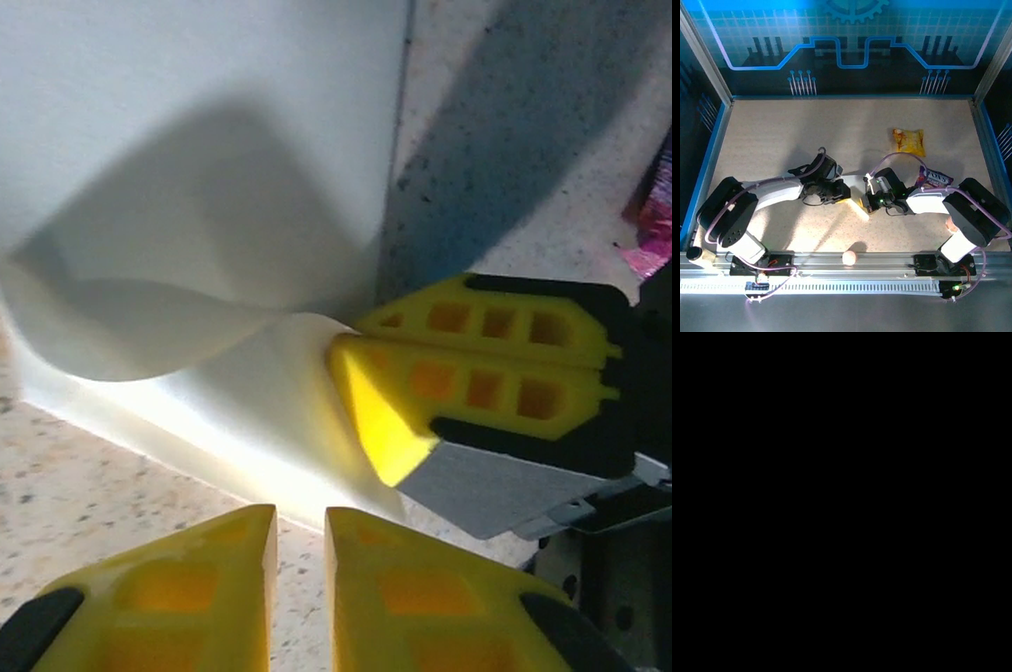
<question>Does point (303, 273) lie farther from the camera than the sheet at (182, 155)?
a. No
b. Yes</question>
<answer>b. Yes</answer>
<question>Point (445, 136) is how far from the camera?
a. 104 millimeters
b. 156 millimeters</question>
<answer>b. 156 millimeters</answer>
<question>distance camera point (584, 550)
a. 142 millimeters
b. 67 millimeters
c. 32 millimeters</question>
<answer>a. 142 millimeters</answer>
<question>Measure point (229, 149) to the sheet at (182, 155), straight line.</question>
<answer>11 millimeters</answer>
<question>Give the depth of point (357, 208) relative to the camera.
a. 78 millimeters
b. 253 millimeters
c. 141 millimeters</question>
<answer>c. 141 millimeters</answer>
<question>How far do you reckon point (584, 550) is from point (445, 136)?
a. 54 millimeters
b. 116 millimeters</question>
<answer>b. 116 millimeters</answer>
